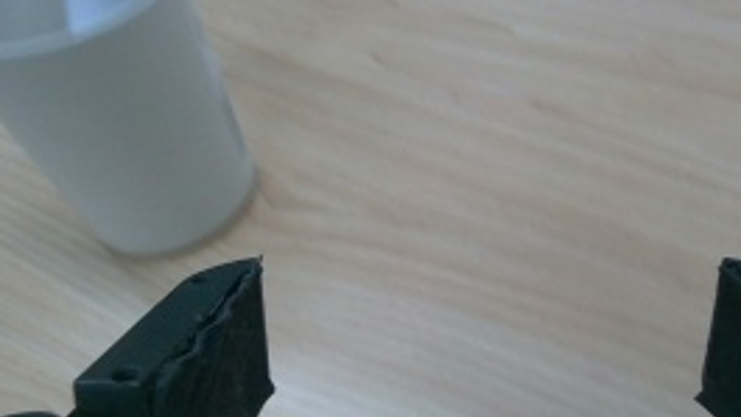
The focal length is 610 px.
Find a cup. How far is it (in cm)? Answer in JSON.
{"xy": [104, 93], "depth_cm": 18.5}
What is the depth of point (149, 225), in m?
0.229
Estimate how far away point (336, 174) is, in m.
0.265
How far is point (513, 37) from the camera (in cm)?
32.0
